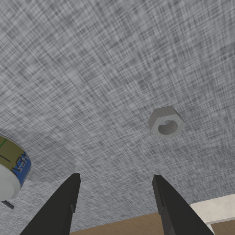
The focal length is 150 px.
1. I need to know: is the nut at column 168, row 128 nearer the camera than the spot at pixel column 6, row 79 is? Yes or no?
no
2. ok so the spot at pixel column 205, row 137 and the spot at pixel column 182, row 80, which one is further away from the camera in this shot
the spot at pixel column 205, row 137
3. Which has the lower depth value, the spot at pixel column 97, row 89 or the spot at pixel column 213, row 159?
the spot at pixel column 97, row 89
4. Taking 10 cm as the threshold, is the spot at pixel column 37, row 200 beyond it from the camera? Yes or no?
yes
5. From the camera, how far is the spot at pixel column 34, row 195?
22.5 cm
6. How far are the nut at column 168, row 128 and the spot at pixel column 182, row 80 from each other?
4.5 cm
